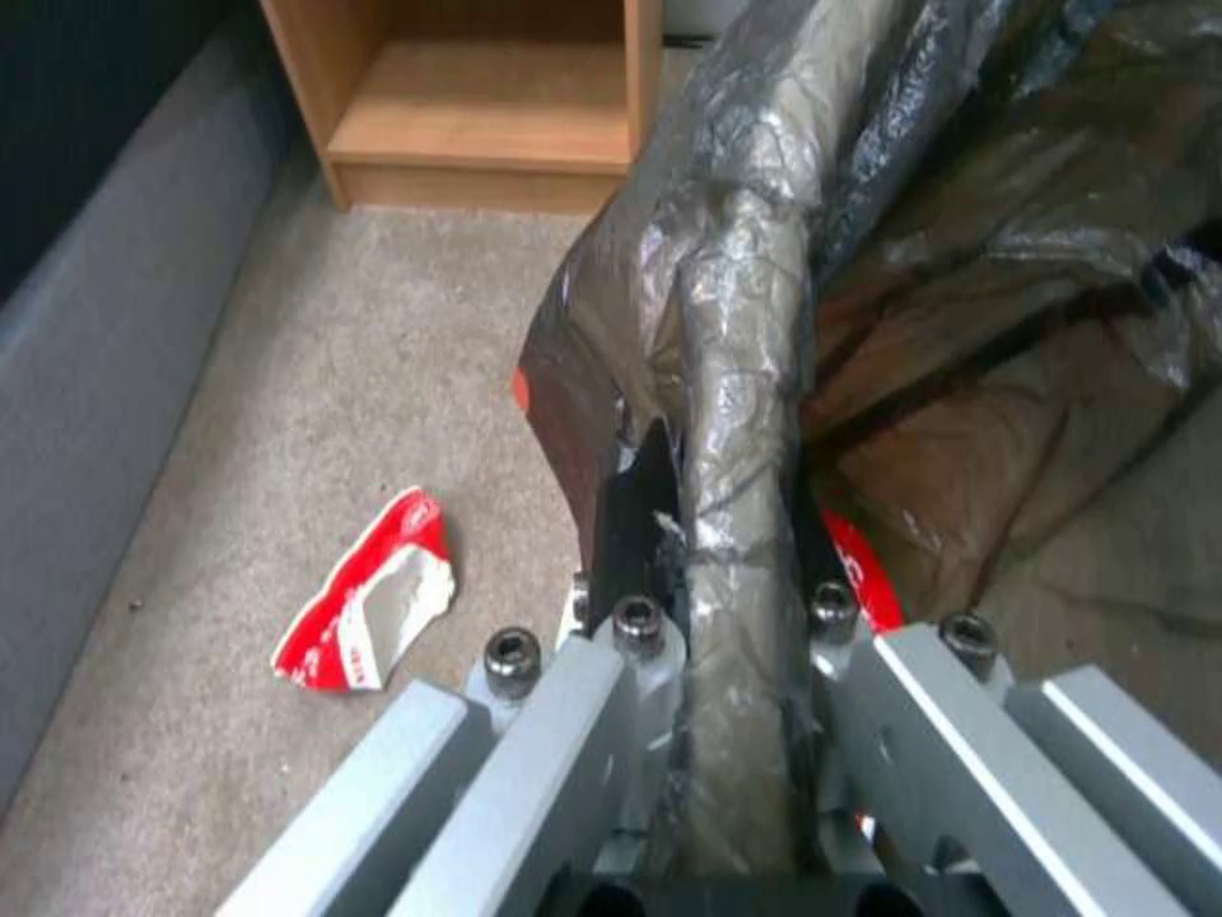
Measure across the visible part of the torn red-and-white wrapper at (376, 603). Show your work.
True span ≈ 8.8 cm
Edges: (333, 568), (416, 636)
Span in the image = √((416 - 333)² + (636 - 568)²) = 107 px
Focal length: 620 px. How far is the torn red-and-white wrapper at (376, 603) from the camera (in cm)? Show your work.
Depth = focal length · true span / span in the image = 620 · 8.8 / 107 = 51.0 cm
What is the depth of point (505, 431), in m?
0.64
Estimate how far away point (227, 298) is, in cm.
73.0
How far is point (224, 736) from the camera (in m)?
0.51
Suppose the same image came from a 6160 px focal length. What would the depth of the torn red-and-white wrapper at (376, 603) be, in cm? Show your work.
Depth = focal length · true span / span in the image = 6160 · 8.8 / 107 = 506.6 cm
